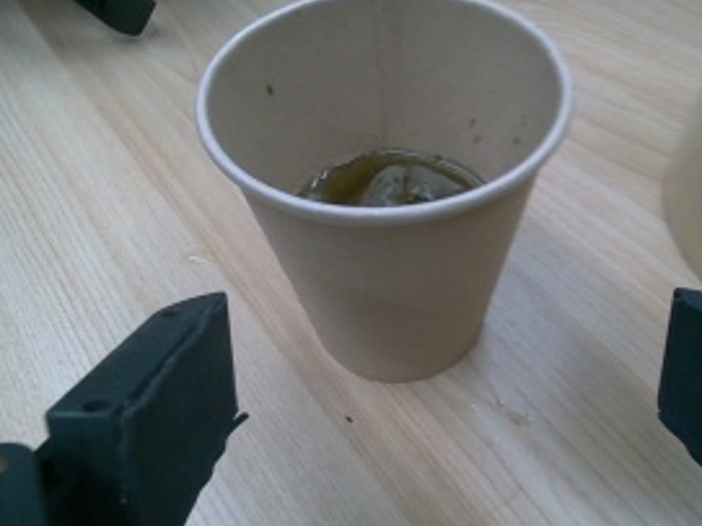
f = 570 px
> What's the distance from my viewpoint to the cup seen at (387, 180) in mm?
155 mm
> Distance between the cup seen at (387, 180) and pixel (672, 338) please
Answer in mm.
86 mm
> In terms of distance to the camera, which is greater: pixel (265, 340) or pixel (527, 167)?
Pixel (265, 340)
> What margin of depth does pixel (244, 231) have over pixel (641, 335) in mm?
41 mm
